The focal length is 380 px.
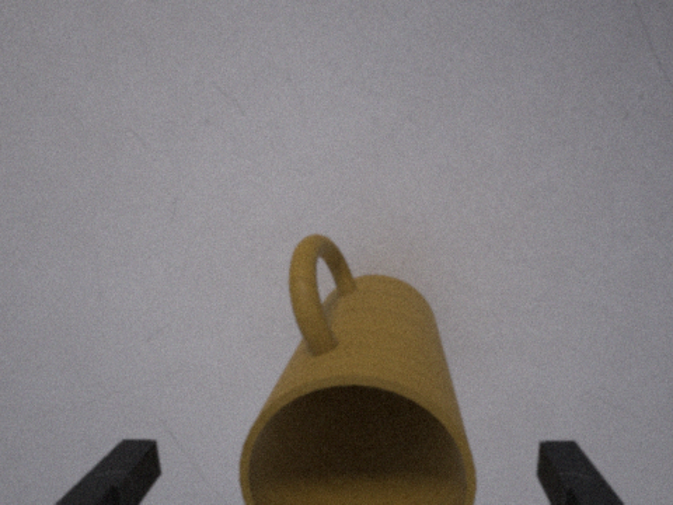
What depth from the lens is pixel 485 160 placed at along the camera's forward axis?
19.8cm

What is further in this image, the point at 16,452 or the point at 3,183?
the point at 16,452

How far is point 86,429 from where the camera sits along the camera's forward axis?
27.4 cm

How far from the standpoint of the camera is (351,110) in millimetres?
204

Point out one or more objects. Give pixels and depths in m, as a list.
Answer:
- mug (356, 421): 0.201 m

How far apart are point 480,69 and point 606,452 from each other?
0.794ft

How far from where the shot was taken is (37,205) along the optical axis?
244 mm

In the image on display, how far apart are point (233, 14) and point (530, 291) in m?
0.220

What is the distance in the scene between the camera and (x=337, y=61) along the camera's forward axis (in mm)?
200

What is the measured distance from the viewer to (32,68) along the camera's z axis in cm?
22.7

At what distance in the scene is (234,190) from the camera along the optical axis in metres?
0.224

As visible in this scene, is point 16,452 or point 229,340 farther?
point 16,452

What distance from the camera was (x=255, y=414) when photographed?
0.252 m

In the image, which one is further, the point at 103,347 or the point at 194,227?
the point at 103,347

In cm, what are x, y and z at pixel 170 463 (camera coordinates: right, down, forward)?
(-11.0, 14.2, 27.0)

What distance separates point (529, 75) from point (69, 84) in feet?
0.812

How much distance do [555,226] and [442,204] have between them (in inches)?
2.54

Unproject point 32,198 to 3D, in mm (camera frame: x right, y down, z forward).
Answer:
(-175, -32, 244)
